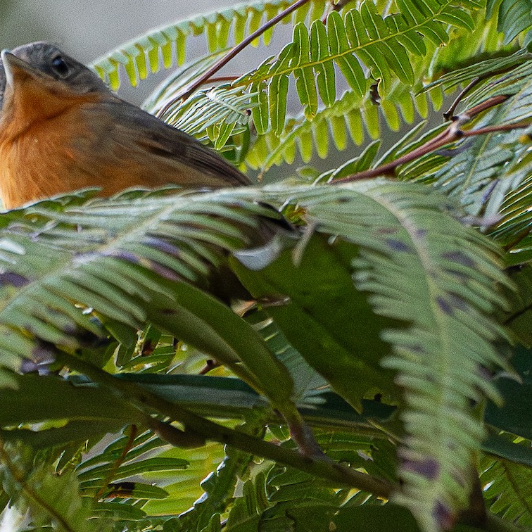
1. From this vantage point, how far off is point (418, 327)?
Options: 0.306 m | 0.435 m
0.306 m
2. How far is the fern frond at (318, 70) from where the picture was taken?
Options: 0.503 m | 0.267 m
0.503 m
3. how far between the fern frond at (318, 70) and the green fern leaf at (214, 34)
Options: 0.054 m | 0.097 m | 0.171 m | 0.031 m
0.097 m
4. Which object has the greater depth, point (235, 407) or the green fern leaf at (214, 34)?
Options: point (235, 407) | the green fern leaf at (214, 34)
the green fern leaf at (214, 34)
